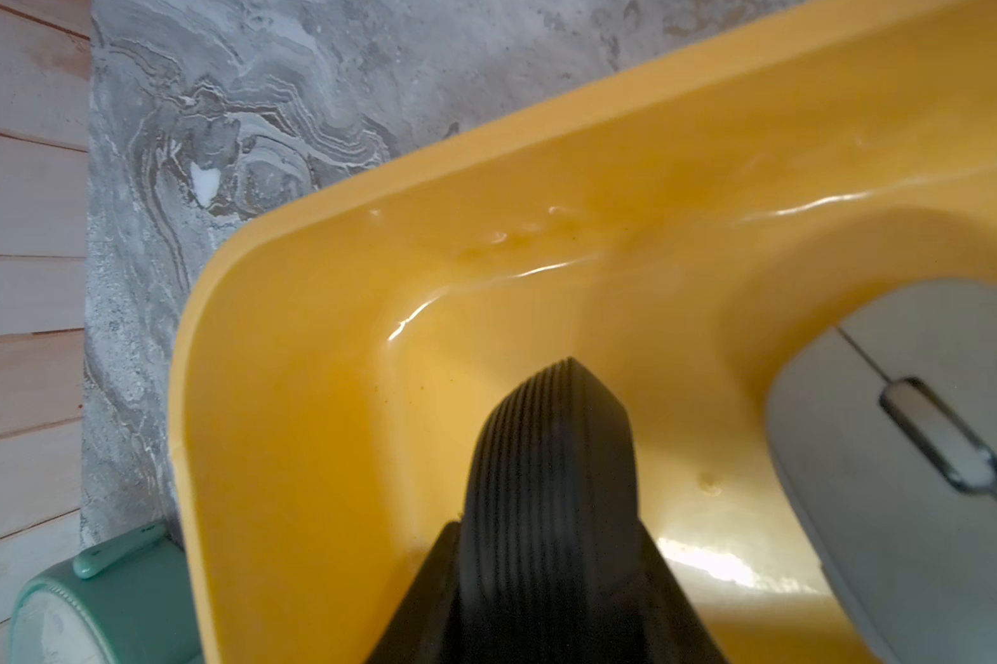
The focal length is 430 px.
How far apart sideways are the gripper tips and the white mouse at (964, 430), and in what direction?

right 7.3 centimeters

